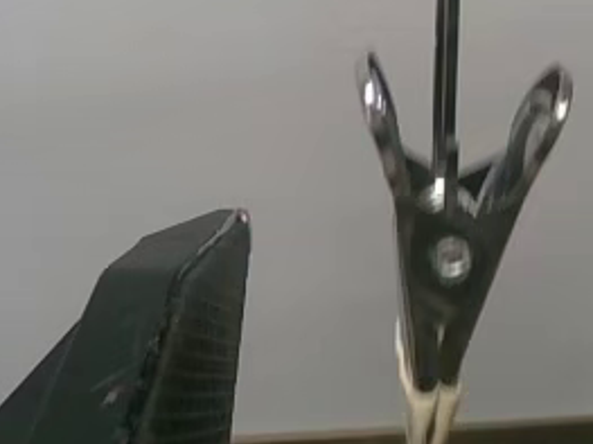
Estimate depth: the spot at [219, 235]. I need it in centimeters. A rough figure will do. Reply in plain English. Seen from the camera, the spot at [219, 235] lies at a depth of 9 centimeters.
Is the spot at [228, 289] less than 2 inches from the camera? no
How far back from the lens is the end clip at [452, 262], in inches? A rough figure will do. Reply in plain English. The end clip at [452, 262] appears at a camera distance of 7 inches.
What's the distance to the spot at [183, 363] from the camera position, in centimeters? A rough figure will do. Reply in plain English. The spot at [183, 363] lies at roughly 8 centimeters from the camera.
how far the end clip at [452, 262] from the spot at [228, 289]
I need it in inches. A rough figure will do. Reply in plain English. As the crow flies, the end clip at [452, 262] to the spot at [228, 289] is 4 inches.
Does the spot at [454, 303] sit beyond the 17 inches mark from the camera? no
